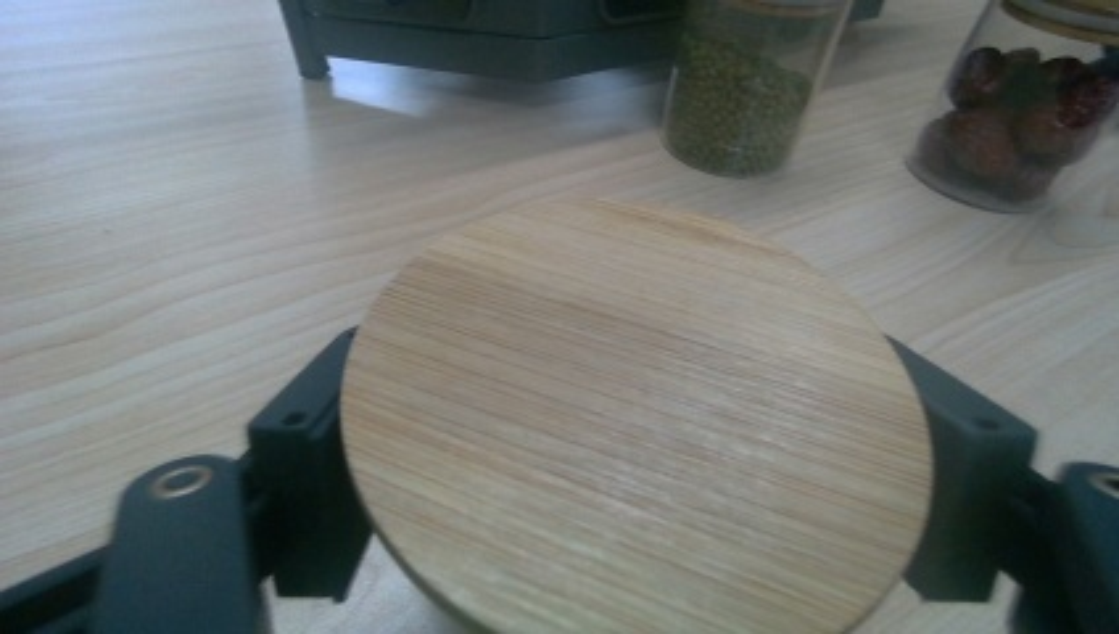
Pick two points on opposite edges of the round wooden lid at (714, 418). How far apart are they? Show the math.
Physical size ≈ 6.2 cm
Opposite edges: (344, 418), (922, 418)
Apparent size = 922 − 344 = 578 px
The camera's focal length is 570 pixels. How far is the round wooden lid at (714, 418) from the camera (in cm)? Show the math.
Distance from the camera = focal length × physical size ÷ apparent size = 570 × 6.2 ÷ 578 = 6.1 cm
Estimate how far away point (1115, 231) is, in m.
0.24
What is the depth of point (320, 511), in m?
0.07
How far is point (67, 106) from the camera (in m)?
0.28
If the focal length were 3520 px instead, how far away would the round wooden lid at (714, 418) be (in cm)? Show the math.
Distance from the camera = focal length × physical size ÷ apparent size = 3520 × 6.2 ÷ 578 = 37.8 cm
